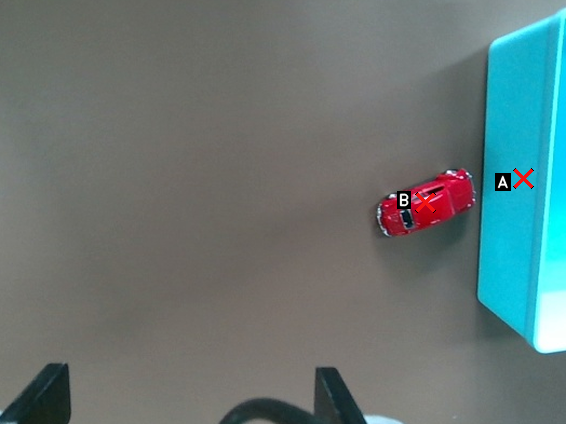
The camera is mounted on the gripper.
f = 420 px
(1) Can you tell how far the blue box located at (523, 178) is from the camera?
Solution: Somewhere near 35.4 centimeters.
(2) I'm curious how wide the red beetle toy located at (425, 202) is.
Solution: The red beetle toy located at (425, 202): about 4.1 centimeters.
